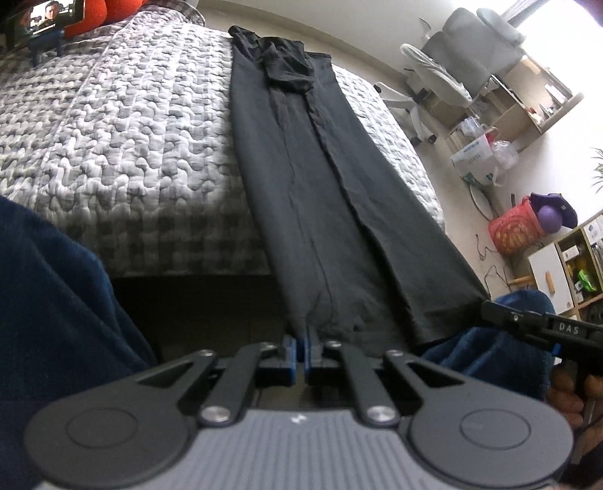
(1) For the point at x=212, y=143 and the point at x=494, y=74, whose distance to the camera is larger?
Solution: point at x=494, y=74
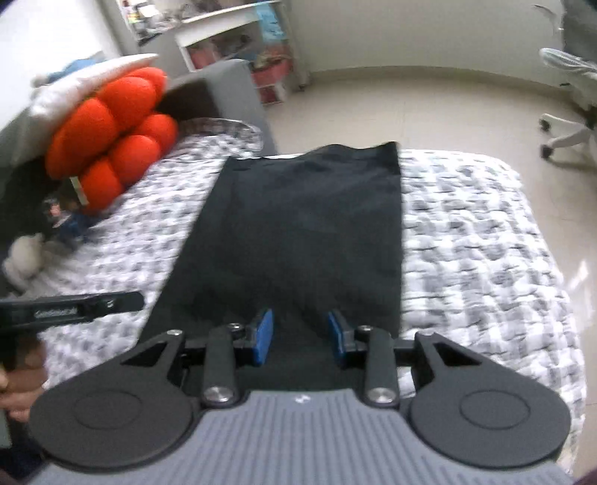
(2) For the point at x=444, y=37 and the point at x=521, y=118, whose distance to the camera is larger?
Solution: point at x=444, y=37
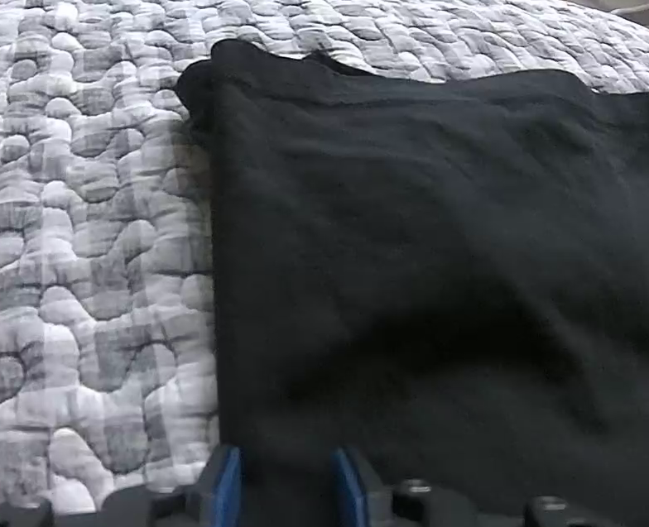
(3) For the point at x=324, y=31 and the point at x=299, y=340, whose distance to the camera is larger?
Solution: point at x=324, y=31
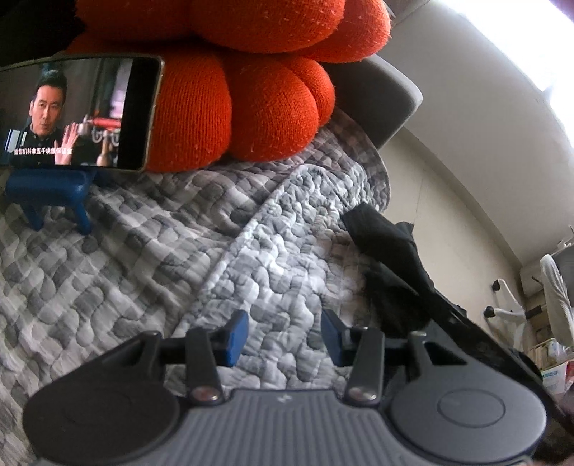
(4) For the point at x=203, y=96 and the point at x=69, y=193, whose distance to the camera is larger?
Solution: point at x=203, y=96
